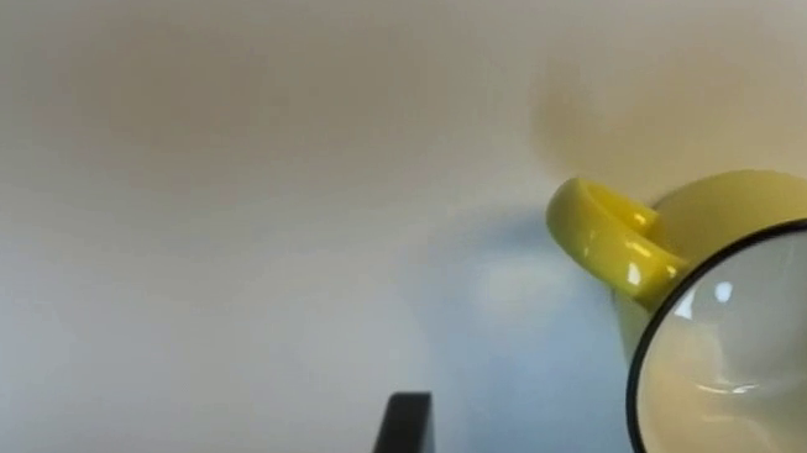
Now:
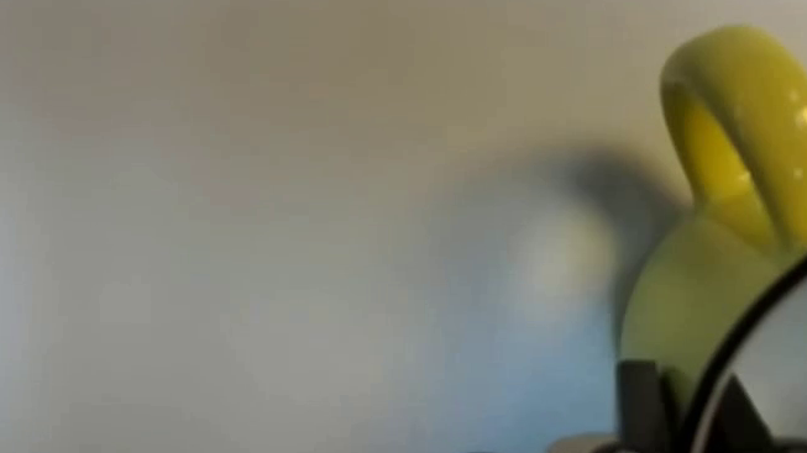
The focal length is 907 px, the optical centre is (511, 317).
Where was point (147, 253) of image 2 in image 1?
[290, 294]
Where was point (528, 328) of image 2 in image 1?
[542, 336]
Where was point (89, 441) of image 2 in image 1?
[255, 412]
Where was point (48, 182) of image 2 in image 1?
[225, 251]
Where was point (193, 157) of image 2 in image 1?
[319, 233]
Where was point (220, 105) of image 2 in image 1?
[336, 201]
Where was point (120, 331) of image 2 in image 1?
[273, 343]
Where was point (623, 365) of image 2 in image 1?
on the gripper
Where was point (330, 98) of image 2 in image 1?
[408, 194]
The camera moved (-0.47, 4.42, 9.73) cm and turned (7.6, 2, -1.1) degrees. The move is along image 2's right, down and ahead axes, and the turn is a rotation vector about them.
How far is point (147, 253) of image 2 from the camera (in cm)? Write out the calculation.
In image 1: (290, 294)
Lens distortion: small
Corrected for the turn = (290, 294) rotated by (-7.6, -2, 1.1) degrees = (254, 410)
Disparity in y = 410 − 253 = 157 px
Pixels from centre = 410 − 317 = 93 px
Depth = (focal length × move down − pixels from centre × move ahead) / disparity = (907 × 4.42 − 93 × 9.73) / 157 = (4008.94 − 904.89) / 157 = 3104.05 / 157 = 19.8 cm
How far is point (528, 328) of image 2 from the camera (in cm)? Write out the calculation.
In image 1: (542, 336)
Lens distortion: small
Corrected for the turn = (542, 336) rotated by (-7.6, -2, 1.1) degrees = (509, 458)
Disparity in y = 458 − 328 = 130 px
Pixels from centre = 458 − 317 = 141 px
Depth = (focal length × move down − pixels from centre × move ahead) / disparity = (907 × 4.42 − 141 × 9.73) / 130 = (4008.94 − 1371.93) / 130 = 2637.01 / 130 = 20.3 cm
